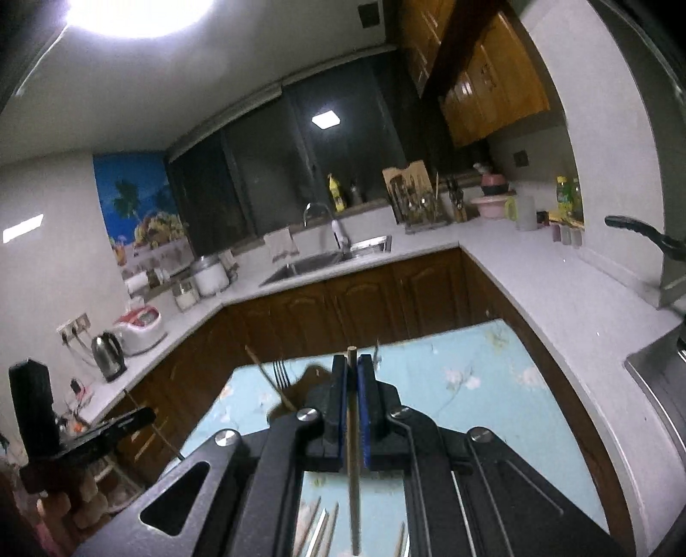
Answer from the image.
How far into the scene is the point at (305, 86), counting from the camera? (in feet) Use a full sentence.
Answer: The camera sees the point at (305, 86) at a depth of 5.2 ft.
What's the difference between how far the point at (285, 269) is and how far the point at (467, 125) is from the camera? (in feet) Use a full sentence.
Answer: The point at (285, 269) is more remote from the camera than the point at (467, 125) by 2.2 ft.
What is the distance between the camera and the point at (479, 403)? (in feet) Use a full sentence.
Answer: Seen from the camera, the point at (479, 403) lies at a depth of 1.3 ft.
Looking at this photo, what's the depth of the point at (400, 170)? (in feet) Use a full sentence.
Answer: The distance from the camera to the point at (400, 170) is 5.1 ft.
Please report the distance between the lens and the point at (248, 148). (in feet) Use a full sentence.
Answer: From where the picture was taken, the point at (248, 148) is about 6.1 ft away.
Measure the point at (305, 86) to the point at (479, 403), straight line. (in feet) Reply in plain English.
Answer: Straight-line distance, the point at (305, 86) to the point at (479, 403): 7.4 ft.
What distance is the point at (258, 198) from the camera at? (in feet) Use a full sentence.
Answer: The estimated depth of the point at (258, 198) from the camera is 6.6 ft.
